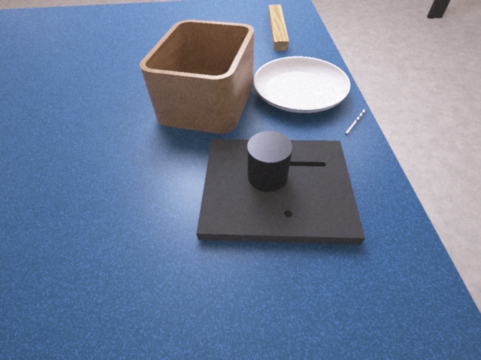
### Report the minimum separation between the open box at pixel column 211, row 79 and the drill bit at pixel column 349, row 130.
15.7 centimetres

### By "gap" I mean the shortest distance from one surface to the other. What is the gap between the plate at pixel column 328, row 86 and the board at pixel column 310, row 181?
5.8 centimetres

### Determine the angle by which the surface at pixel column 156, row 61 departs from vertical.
0°

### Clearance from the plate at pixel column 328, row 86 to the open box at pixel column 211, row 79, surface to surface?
0.4 centimetres

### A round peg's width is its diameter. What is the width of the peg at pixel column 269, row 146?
4.9 centimetres

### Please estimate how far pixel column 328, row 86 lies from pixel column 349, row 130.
11.2 centimetres

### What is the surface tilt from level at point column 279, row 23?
0°

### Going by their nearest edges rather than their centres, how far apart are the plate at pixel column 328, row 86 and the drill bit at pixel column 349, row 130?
3.4 centimetres

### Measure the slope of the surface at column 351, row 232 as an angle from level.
0°

